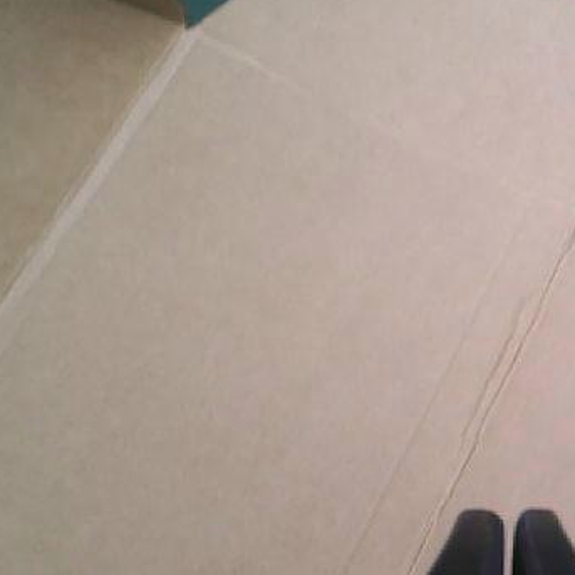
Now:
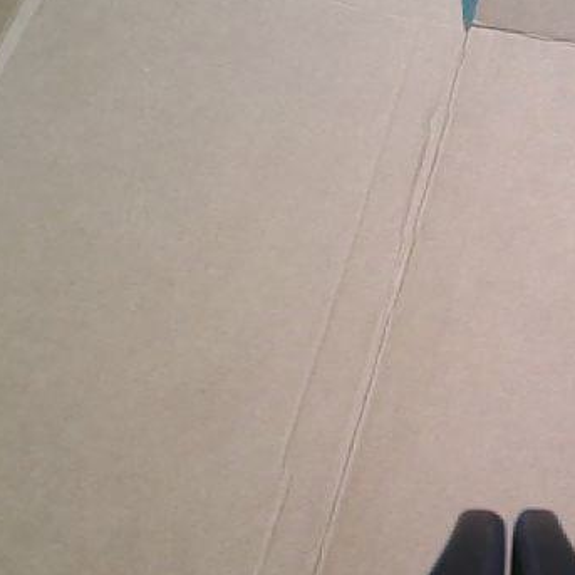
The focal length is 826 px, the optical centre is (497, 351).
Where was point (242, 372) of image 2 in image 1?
[277, 559]
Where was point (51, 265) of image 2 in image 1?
[118, 400]
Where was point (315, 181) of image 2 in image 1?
[391, 358]
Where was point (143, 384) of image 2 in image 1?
[181, 551]
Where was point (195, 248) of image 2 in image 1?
[258, 410]
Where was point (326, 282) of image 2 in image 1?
[378, 475]
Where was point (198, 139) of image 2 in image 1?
[285, 287]
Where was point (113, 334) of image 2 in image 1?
[162, 488]
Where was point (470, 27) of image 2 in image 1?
out of view
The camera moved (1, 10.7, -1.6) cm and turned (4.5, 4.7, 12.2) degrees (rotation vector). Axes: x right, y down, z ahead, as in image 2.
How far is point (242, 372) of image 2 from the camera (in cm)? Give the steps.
In image 1: (277, 559)
Lens distortion: small
Corrected for the turn = (277, 559) rotated by (-4.5, -4.7, -12.2) degrees = (255, 687)
Disparity in y = 687 - 372 = 315 px
Pixels from centre = 687 - 351 = 336 px
Depth = (focal length · move down - pixels from centre · move ahead) / disparity = (826 · 10.7 - 336 · (-1.6)) / 315 = (8838.2 - (-537.6)) / 315 = 9375.8 / 315 = 29.8 cm
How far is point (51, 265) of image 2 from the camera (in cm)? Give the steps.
In image 1: (118, 400)
Lens distortion: small
Corrected for the turn = (118, 400) rotated by (-4.5, -4.7, -12.2) degrees = (55, 560)
Disparity in y = 560 - 265 = 295 px
Pixels from centre = 560 - 351 = 209 px
Depth = (focal length · move down - pixels from centre · move ahead) / disparity = (826 · 10.7 - 209 · (-1.6)) / 295 = (8838.2 - (-334.4)) / 295 = 9172.6 / 295 = 31.1 cm
